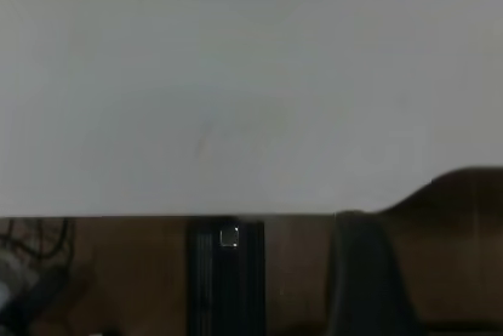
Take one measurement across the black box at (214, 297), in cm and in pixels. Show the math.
True span: about 12.2 cm
Edge pixels: (187, 297), (264, 297)
Apparent span = 264 - 187 = 77 px
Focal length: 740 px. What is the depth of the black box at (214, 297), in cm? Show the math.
Distance = focal length * true span / apparent span = 740 * 12.2 / 77 = 117.2 cm
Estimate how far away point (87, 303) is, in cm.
120.9
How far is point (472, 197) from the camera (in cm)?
116.7
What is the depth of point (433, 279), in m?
1.147
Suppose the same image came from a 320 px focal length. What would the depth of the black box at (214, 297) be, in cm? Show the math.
Distance = focal length * true span / apparent span = 320 * 12.2 / 77 = 50.7 cm
